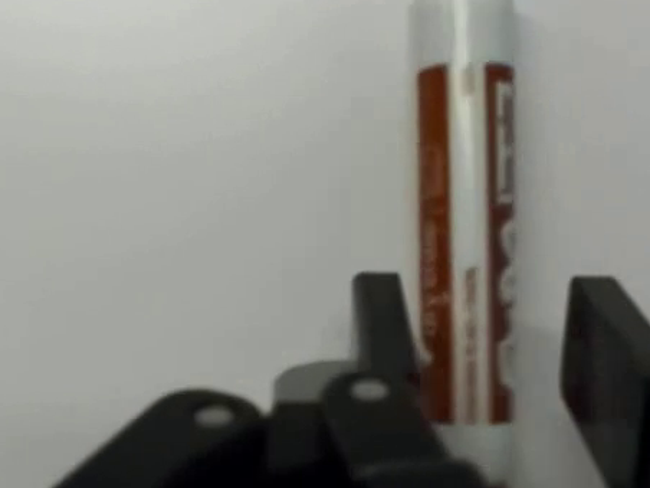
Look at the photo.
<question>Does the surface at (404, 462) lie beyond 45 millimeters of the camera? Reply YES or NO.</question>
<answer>YES.</answer>
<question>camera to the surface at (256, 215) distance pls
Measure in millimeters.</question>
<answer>Roughly 206 millimeters.</answer>
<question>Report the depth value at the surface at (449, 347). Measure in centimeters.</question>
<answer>Roughly 18.4 centimeters.</answer>
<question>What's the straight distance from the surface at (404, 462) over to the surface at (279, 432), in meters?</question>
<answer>Roughly 0.024 meters.</answer>
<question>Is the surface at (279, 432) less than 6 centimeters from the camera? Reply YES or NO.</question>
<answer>NO.</answer>
